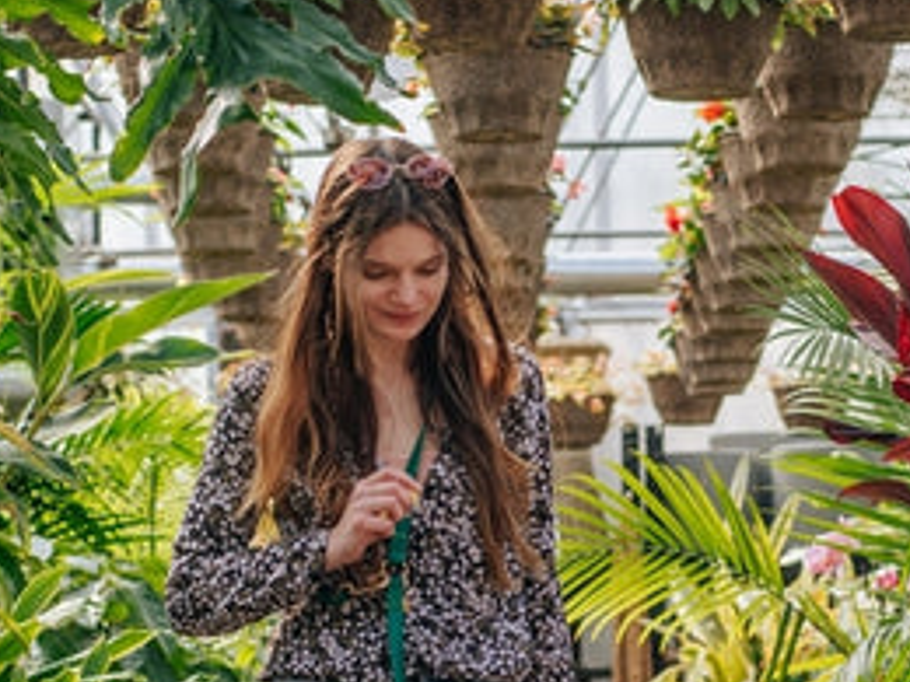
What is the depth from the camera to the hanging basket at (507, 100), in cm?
666.8
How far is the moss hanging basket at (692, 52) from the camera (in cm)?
694.1
